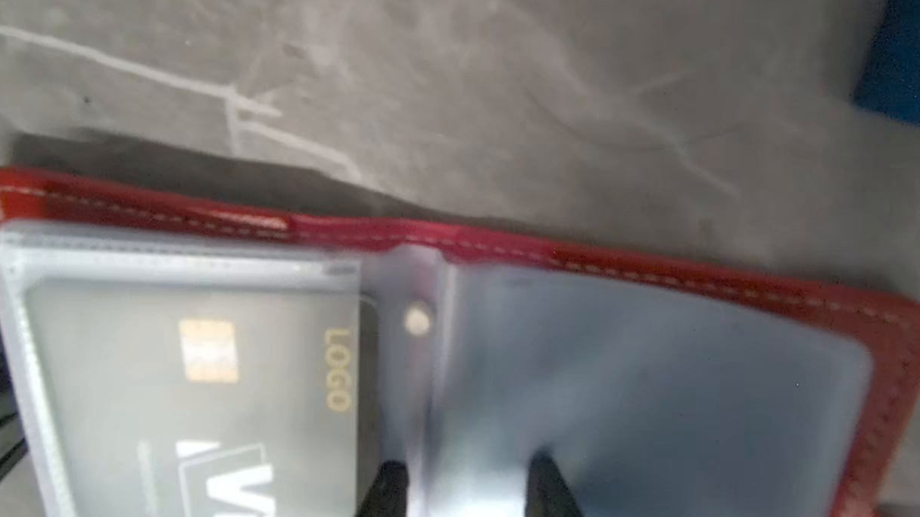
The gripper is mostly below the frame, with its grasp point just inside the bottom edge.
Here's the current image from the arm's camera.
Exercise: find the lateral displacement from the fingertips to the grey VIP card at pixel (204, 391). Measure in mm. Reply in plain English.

About 42 millimeters left, I think.

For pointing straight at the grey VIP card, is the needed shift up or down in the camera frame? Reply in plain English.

Up from the camera's view.

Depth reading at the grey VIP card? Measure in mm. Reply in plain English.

Roughly 88 millimeters.

